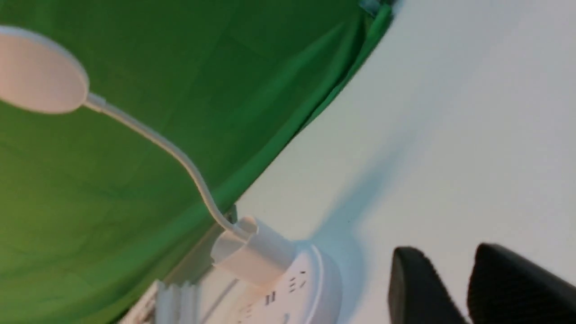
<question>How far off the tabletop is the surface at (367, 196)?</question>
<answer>0.0 centimetres</answer>
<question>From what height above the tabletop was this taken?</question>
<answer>25.5 centimetres</answer>
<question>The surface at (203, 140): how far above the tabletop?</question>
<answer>10.5 centimetres</answer>
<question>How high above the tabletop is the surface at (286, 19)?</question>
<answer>12.5 centimetres</answer>
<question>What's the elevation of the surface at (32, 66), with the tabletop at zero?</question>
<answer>30.7 centimetres</answer>
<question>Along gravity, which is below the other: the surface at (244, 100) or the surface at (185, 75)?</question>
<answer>The surface at (244, 100)</answer>
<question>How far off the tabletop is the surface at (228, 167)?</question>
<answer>4.6 centimetres</answer>
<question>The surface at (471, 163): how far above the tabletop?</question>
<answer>0.0 centimetres</answer>
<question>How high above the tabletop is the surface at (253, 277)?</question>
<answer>4.9 centimetres</answer>
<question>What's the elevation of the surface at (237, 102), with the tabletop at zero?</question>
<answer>10.3 centimetres</answer>
